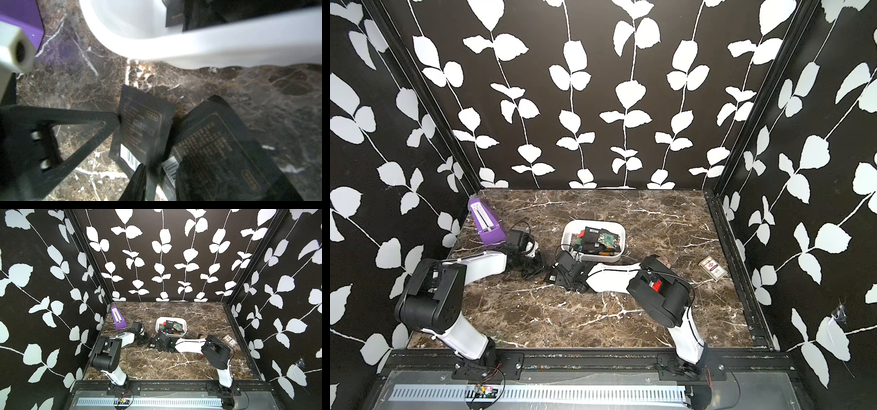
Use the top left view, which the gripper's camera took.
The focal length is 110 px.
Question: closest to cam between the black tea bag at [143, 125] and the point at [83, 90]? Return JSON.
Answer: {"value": "black tea bag at [143, 125]"}

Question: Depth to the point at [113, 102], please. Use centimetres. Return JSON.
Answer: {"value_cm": 14.0}

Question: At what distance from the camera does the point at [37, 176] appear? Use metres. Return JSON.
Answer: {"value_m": 0.073}

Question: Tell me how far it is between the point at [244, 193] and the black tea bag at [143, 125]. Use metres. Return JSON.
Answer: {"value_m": 0.094}

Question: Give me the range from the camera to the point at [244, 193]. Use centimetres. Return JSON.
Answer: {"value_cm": 8.0}

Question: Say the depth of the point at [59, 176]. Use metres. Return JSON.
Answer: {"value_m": 0.083}

